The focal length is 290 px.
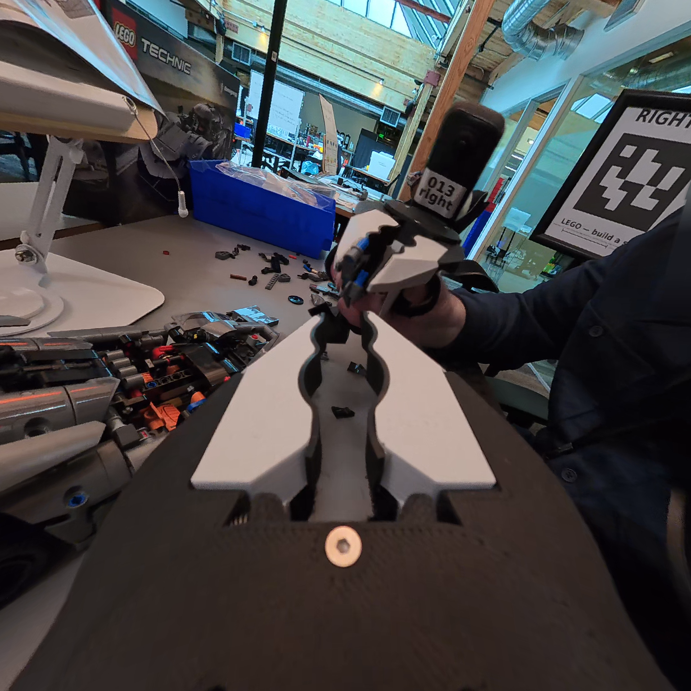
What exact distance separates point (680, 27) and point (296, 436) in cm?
407.7

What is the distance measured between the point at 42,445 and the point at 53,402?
0.021 meters

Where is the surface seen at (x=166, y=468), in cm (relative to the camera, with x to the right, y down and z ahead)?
(-4.1, 2.8, 6.6)

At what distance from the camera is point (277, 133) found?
15.865 ft

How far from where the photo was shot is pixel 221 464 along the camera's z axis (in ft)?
0.218

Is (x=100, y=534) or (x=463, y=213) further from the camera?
(x=463, y=213)

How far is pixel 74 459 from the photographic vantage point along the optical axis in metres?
0.131

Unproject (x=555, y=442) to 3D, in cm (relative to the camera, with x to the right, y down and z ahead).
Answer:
(25.3, 11.7, 35.0)

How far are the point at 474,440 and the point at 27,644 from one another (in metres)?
0.196

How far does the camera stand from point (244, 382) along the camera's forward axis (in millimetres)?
90

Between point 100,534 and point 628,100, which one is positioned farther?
point 628,100

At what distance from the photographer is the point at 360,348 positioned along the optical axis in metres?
0.398

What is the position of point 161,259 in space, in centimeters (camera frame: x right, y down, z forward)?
(-26.2, -12.2, 41.2)

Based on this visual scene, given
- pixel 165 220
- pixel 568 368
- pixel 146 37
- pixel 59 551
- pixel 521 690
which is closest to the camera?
pixel 521 690

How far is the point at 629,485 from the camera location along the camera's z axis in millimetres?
282

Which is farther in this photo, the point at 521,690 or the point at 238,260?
the point at 238,260

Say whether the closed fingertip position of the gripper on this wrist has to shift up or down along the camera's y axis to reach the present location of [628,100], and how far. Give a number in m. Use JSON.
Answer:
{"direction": "up", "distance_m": 0.482}

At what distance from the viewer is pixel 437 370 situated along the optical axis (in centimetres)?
9.5

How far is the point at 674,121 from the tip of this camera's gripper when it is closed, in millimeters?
849

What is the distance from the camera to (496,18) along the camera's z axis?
3884mm

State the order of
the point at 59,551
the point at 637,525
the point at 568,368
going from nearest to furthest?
the point at 59,551, the point at 637,525, the point at 568,368

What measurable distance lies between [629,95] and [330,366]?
0.833 m

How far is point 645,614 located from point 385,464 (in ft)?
1.255

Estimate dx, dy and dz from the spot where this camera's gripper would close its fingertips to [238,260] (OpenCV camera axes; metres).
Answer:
(-0.185, -0.132, 0.350)

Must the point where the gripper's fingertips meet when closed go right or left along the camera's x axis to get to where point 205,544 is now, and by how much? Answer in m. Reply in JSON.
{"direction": "left", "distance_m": 0.024}

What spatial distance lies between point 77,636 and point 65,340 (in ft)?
0.551

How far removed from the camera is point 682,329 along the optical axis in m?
0.271
